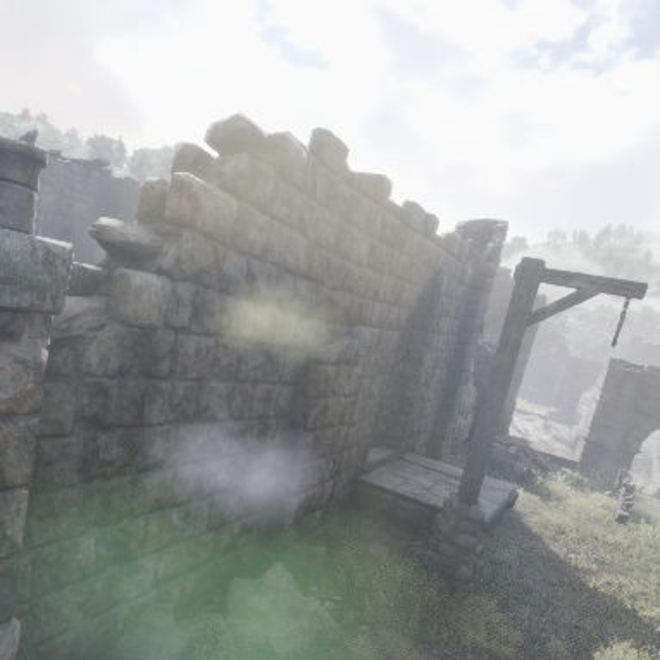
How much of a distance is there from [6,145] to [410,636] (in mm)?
7241

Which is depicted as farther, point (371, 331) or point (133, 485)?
point (371, 331)

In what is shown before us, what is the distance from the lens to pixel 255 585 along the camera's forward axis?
6064 millimetres

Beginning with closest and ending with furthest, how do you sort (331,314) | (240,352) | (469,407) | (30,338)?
(30,338)
(240,352)
(331,314)
(469,407)

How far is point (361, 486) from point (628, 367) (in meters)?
20.1

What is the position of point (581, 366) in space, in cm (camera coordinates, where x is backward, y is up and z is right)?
(-5559, -376, 2347)

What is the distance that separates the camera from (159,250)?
4310 mm

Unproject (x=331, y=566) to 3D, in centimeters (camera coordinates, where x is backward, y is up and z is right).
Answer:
(-754, -334, 1)

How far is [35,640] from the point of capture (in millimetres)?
3656

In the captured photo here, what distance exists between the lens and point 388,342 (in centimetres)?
985

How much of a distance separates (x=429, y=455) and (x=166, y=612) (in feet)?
35.5

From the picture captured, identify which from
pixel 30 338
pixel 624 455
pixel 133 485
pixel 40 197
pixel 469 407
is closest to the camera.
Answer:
pixel 30 338

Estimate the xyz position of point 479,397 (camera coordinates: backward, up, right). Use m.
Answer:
(-19.94, -2.44, 5.14)

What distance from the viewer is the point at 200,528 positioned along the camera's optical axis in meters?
5.47

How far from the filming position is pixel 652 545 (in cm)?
1283

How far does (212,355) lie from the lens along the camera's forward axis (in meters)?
5.06

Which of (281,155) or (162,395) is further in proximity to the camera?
(281,155)

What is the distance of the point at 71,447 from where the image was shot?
145 inches

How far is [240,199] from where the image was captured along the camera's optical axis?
16.5 feet

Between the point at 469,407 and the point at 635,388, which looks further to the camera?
the point at 635,388

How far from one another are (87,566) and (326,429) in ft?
12.8

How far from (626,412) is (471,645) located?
22.5 metres

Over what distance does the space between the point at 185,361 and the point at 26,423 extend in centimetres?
185
